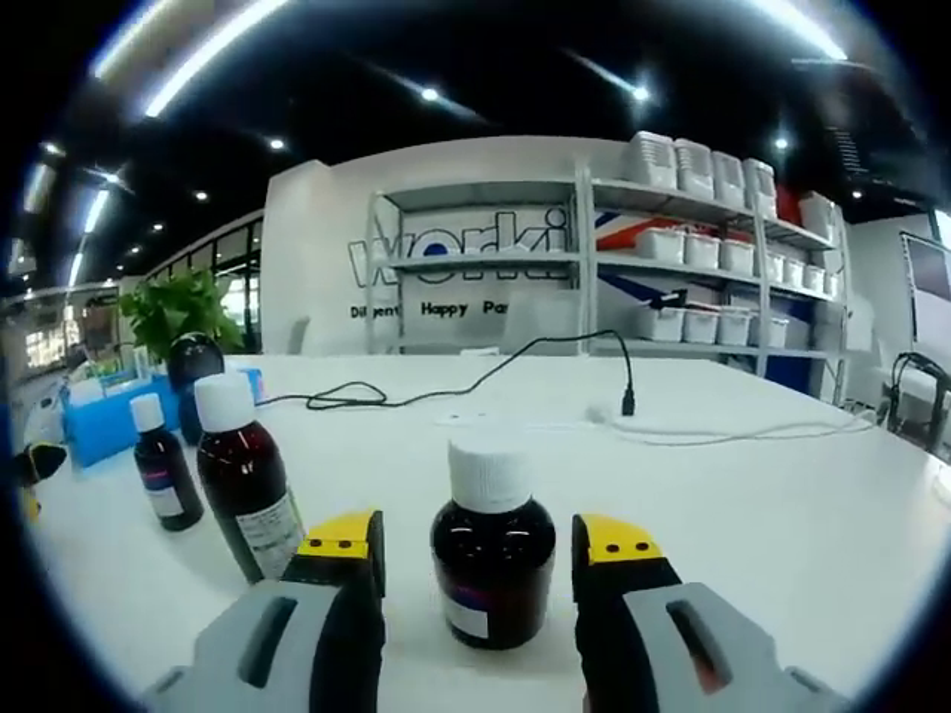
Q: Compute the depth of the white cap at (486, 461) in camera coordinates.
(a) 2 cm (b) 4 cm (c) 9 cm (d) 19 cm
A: c
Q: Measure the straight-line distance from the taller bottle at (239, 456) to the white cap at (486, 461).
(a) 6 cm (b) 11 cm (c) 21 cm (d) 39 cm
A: b
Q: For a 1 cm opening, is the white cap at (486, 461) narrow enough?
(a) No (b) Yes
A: a
